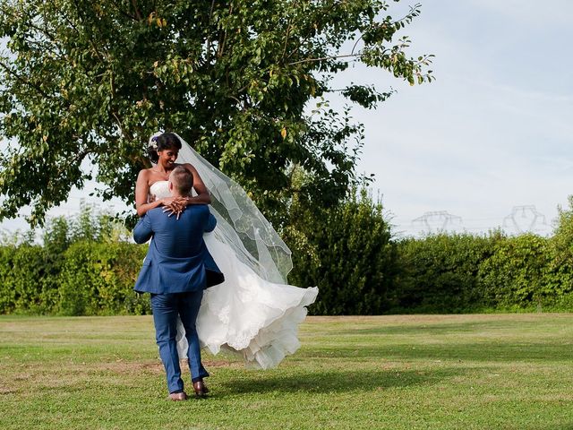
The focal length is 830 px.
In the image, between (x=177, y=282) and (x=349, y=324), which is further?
(x=349, y=324)

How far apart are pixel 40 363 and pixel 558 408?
25.1ft

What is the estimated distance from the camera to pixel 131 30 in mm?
14133

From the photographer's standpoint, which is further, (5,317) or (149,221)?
(5,317)

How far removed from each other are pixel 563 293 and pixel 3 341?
73.3 ft

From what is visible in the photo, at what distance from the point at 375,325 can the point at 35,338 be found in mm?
10764

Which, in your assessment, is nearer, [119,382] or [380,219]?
[119,382]

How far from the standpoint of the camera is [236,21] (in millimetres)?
13727

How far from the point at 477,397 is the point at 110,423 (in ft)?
11.8

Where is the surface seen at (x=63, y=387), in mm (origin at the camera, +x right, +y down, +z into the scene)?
(-2484, 1917, 9242)

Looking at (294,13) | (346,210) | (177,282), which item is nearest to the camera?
(177,282)

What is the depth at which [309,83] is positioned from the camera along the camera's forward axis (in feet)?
44.1

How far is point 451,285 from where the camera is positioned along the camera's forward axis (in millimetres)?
34688

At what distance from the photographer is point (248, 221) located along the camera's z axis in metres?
9.95

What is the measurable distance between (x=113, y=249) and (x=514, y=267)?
655 inches

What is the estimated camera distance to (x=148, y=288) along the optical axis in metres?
8.45

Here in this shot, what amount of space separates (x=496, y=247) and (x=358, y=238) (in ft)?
19.2

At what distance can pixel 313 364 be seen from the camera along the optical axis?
11766mm

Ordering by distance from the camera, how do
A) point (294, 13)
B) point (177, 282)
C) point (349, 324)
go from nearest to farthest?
point (177, 282) → point (294, 13) → point (349, 324)

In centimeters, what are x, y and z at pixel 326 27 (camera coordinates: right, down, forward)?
(73, -343, 1521)

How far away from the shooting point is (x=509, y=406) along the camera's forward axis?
772cm

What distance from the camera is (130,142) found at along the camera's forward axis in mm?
13922

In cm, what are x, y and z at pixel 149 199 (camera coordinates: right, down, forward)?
(-144, -17, 876)
